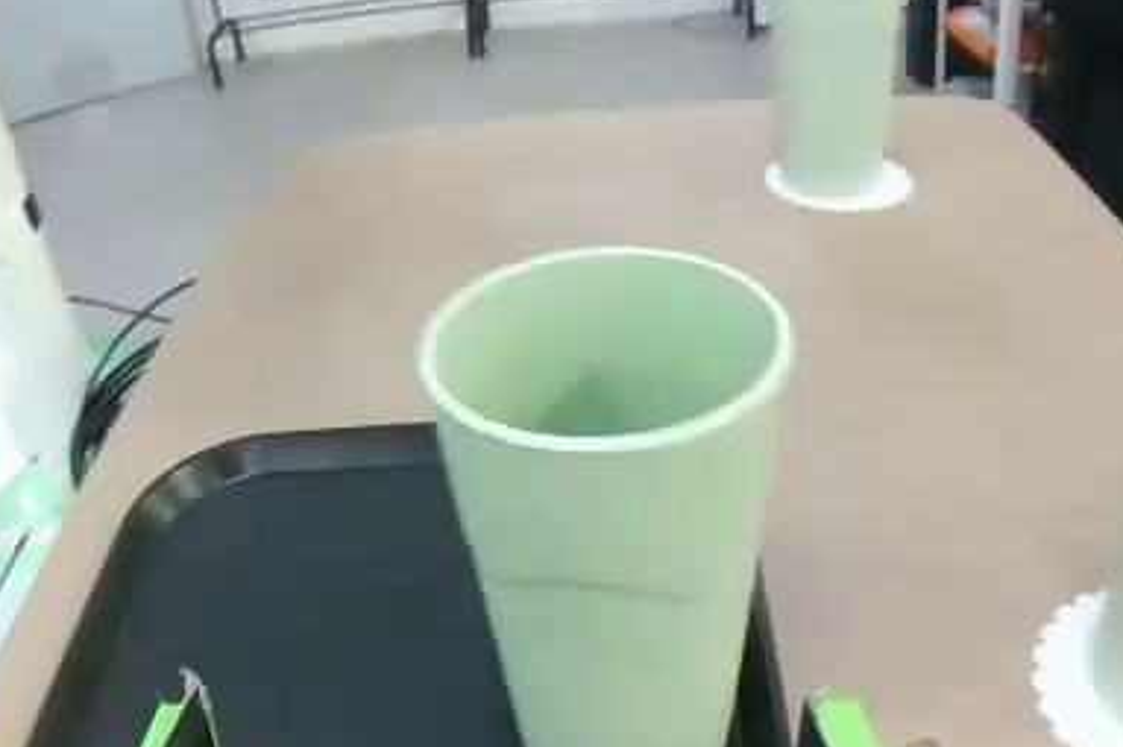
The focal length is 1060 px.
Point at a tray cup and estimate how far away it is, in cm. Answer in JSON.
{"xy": [608, 528], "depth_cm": 22.8}
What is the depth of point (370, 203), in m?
0.704
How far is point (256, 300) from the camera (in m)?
0.610
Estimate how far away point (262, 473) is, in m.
0.468
